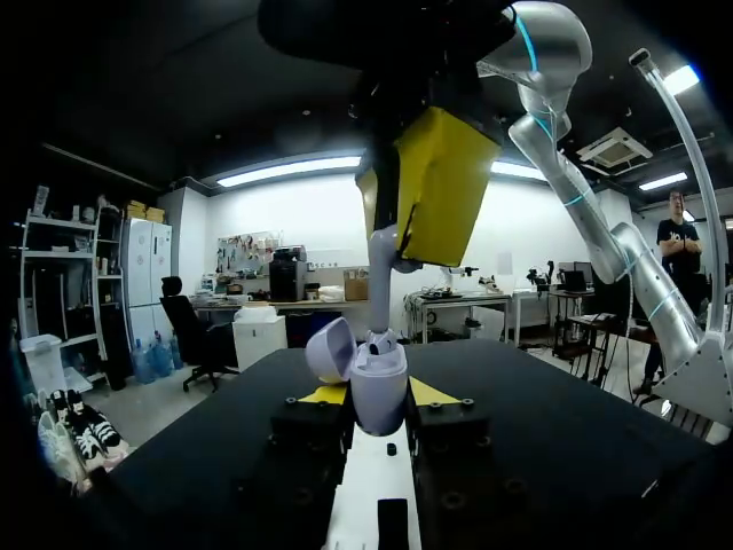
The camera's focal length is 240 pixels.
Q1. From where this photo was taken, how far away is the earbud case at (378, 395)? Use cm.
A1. About 8.2 centimeters

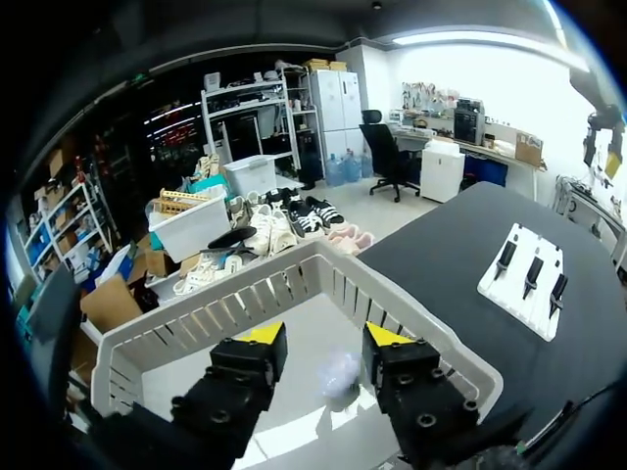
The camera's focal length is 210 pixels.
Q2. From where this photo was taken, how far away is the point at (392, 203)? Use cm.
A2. About 230.6 centimeters

